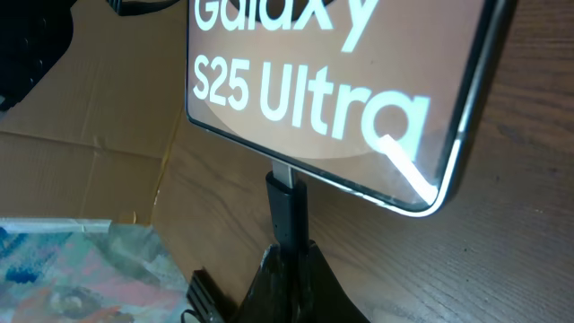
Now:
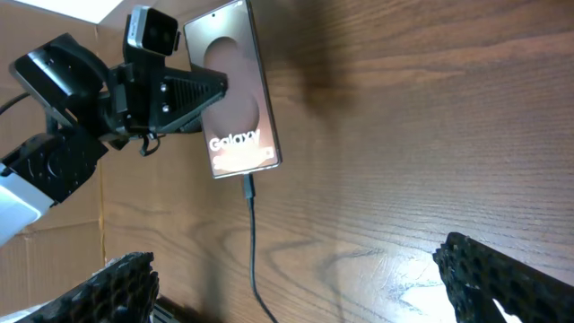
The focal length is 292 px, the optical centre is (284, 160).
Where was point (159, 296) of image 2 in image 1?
[200, 268]
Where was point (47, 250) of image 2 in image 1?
[109, 171]
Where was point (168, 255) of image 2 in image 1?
[227, 233]
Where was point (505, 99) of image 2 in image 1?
out of view
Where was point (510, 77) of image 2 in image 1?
out of view
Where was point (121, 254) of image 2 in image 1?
[174, 203]
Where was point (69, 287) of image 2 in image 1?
[116, 212]
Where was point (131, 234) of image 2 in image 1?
[192, 189]
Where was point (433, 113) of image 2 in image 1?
out of view
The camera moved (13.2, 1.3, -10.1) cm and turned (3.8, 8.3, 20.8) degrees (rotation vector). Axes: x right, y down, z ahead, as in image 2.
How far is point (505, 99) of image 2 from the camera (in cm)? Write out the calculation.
Match in image 1: out of view, so can't triangulate
Depth ≈ 24.5 cm
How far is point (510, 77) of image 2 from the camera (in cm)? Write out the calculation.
Match in image 1: out of view, so can't triangulate
Depth ≈ 24.3 cm
